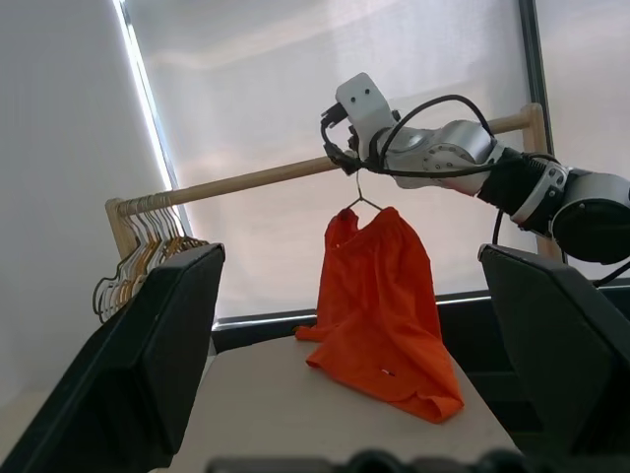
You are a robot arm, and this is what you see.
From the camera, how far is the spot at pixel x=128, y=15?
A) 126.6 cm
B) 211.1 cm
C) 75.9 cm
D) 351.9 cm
A)
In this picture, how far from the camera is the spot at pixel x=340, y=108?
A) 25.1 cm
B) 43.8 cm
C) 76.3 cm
B)
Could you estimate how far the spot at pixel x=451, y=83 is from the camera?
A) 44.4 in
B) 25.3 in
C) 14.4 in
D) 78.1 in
A)
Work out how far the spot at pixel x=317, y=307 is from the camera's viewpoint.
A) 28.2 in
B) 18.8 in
A)
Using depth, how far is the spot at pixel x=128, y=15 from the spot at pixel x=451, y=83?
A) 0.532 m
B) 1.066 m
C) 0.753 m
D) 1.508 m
B)
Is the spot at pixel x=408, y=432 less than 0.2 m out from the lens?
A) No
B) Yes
A)
